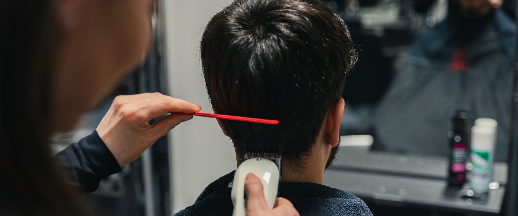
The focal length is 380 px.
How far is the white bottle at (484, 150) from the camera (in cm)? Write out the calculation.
Opposite edges: (485, 117), (479, 192)
Actual size ≈ 23.8 cm
Size in the image = √((485 − 479)² + (192 − 117)²) = 75 px
Depth = focal length × actual size ÷ size in the image = 380 × 23.8 ÷ 75 = 120.6 cm
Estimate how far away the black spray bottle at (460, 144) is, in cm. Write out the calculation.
Opposite edges: (459, 110), (458, 186)
Actual size ≈ 25.4 cm
Size in the image = √((459 − 458)² + (186 − 110)²) = 76 px
Depth = focal length × actual size ÷ size in the image = 380 × 25.4 ÷ 76 = 127.0 cm
